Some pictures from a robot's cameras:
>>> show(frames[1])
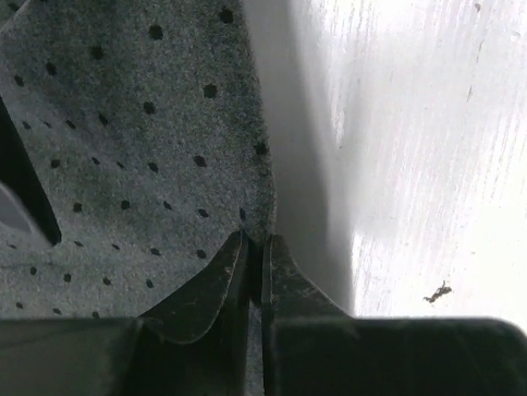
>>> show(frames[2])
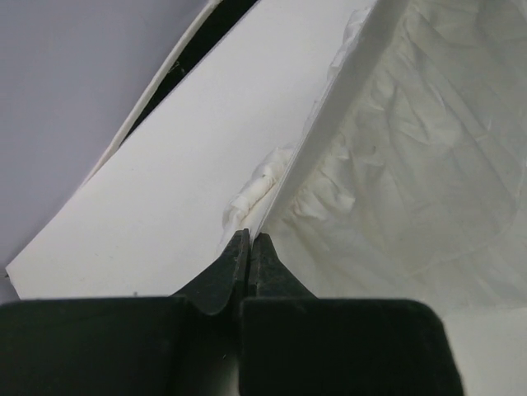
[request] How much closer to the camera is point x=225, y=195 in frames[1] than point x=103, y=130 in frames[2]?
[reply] 364 millimeters
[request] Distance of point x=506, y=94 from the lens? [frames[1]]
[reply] 153 millimeters
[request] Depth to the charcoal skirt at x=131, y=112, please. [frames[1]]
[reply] 172 millimeters
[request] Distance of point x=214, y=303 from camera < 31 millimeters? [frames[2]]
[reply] No
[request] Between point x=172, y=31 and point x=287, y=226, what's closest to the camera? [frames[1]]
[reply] Point x=172, y=31
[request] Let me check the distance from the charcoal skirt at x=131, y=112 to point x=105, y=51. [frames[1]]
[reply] 25 millimeters
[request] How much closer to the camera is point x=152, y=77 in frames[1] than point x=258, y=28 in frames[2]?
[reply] 342 millimeters
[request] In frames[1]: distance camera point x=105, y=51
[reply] 167 millimeters
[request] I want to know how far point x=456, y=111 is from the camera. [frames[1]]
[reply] 160 millimeters
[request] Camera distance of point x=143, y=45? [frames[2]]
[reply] 490 millimeters
